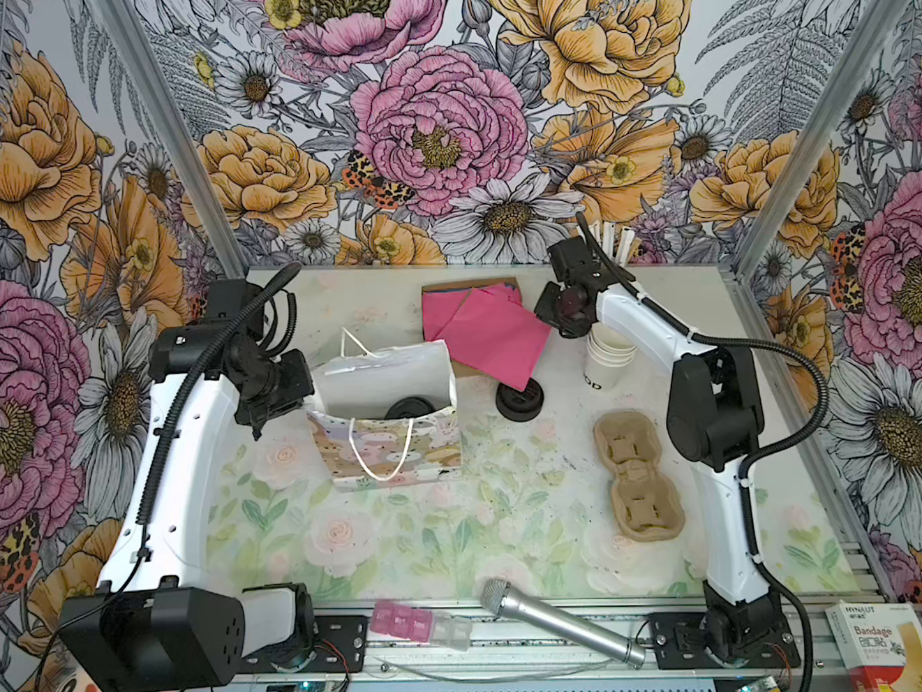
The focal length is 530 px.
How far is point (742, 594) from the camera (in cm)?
64.6
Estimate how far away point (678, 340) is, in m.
0.63
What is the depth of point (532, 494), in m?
0.90
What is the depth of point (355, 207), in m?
1.15
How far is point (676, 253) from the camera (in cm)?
125.5
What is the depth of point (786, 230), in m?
1.12
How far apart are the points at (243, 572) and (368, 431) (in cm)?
34.0
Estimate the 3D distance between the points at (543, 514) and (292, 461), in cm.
44.5
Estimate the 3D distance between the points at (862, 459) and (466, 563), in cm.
70.1
